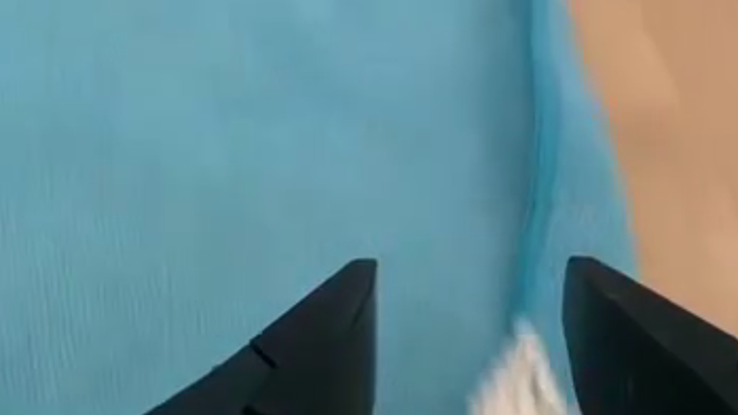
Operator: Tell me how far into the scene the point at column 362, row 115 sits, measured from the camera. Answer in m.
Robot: 0.175
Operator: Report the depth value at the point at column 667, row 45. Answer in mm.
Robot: 187
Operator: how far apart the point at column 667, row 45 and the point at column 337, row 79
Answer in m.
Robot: 0.093
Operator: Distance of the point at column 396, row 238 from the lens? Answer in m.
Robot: 0.162
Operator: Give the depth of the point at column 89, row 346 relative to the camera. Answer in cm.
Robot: 15.1
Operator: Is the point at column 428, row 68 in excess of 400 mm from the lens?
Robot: no
